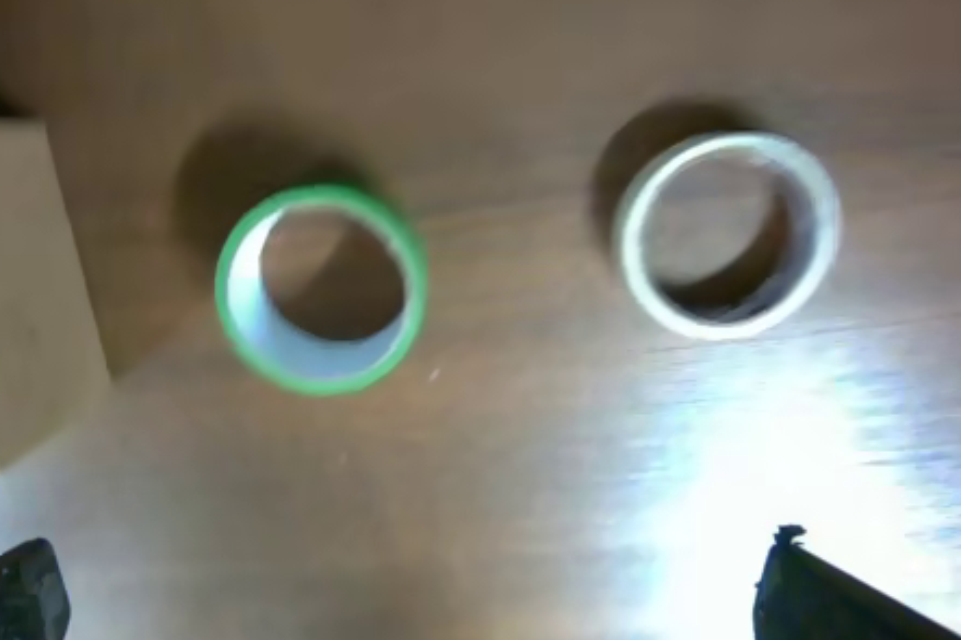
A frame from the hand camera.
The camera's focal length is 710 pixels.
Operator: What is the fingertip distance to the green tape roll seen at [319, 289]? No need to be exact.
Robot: 0.26 meters
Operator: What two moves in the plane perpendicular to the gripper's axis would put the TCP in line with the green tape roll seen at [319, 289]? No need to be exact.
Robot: 0.05 meters left, 0.06 meters down
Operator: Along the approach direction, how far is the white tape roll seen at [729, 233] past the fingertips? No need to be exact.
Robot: 0.25 meters
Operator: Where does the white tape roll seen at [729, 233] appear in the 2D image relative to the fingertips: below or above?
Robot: Above
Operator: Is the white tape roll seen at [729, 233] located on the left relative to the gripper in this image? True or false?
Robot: False
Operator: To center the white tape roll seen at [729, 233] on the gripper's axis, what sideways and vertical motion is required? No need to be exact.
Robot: 0.15 meters right, 0.03 meters down
